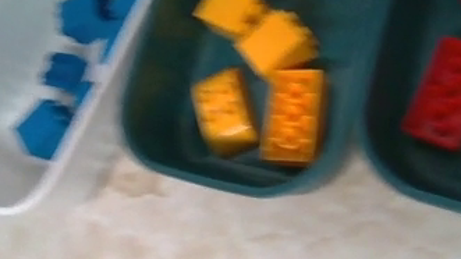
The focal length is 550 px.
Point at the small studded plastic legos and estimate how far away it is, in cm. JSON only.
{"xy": [291, 116], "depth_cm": 37.1}
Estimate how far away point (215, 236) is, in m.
0.395
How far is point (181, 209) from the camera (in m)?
0.413
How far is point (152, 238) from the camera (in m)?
0.416
